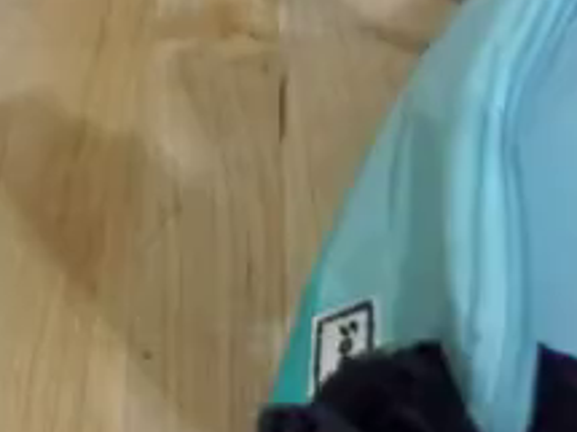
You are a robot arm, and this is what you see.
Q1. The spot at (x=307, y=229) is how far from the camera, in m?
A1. 0.308 meters

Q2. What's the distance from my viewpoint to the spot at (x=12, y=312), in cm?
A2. 27.9 centimeters

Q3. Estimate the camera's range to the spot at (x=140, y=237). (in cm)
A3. 30.1 centimeters

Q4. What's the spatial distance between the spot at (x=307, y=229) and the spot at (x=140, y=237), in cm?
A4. 5.2 centimeters

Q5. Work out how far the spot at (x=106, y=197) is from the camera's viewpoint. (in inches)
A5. 12.2 inches

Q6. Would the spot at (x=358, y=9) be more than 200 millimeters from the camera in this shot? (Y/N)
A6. Y

